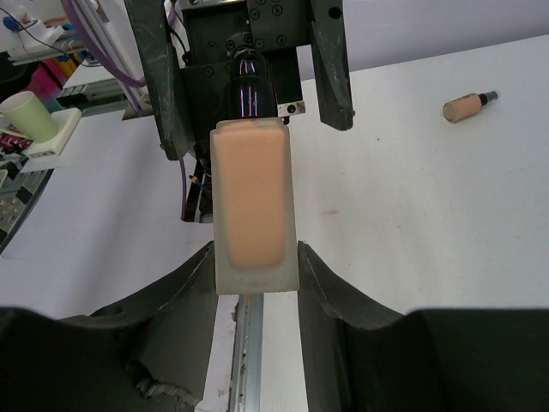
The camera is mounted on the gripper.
How wide is the bottle, so I know how far to open the claw in inches?
Answer:
1.2 inches
how long is the bottle
(Unit: inches)
Answer:
4.1 inches
What's the depth of the bottle in this frame in inches?
Answer:
5.2 inches
